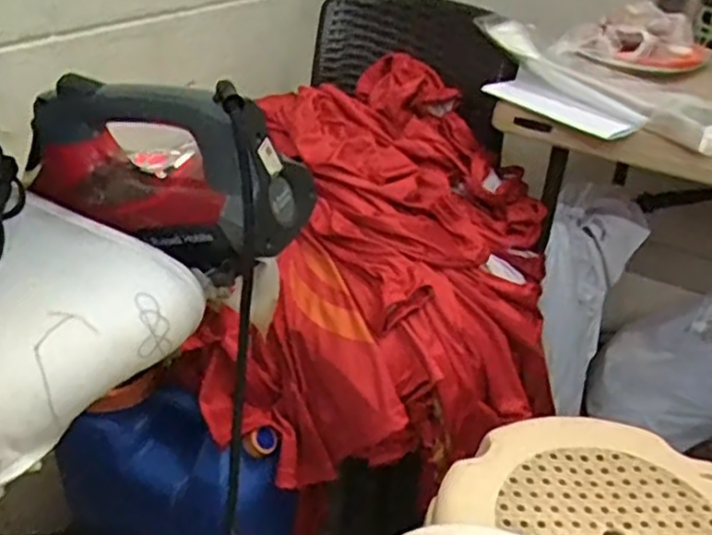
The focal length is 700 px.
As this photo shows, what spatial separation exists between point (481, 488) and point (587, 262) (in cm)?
58.8

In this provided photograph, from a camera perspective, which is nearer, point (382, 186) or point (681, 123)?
point (681, 123)

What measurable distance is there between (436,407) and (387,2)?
0.650 metres

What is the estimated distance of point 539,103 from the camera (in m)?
0.956

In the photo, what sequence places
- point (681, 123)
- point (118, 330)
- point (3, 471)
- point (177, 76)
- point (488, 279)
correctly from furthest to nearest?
point (177, 76) > point (488, 279) > point (681, 123) > point (118, 330) > point (3, 471)

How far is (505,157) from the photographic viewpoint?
3.545 feet

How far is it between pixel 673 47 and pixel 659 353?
583mm

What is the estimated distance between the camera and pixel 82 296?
0.483m

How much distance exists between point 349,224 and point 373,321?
13.9 centimetres

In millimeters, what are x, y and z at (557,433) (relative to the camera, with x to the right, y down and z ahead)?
(210, 172, 733)

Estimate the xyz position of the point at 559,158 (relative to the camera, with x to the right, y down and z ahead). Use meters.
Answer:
(0.288, -0.155, 0.996)

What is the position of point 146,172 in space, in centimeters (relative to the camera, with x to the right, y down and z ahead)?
(-18.1, -8.2, 60.7)

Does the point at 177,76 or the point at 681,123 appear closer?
the point at 681,123

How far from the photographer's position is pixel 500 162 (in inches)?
42.90

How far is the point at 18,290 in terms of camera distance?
479mm

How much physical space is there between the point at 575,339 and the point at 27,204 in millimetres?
933

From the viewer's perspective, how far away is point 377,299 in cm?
86.1

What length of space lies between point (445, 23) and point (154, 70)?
45.2 centimetres

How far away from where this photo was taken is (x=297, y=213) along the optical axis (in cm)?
59.9

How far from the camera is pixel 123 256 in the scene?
529 millimetres

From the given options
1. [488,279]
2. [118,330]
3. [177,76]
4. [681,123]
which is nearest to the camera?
[118,330]

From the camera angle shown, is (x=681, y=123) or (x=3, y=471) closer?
(x=3, y=471)

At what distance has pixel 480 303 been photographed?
3.020 feet
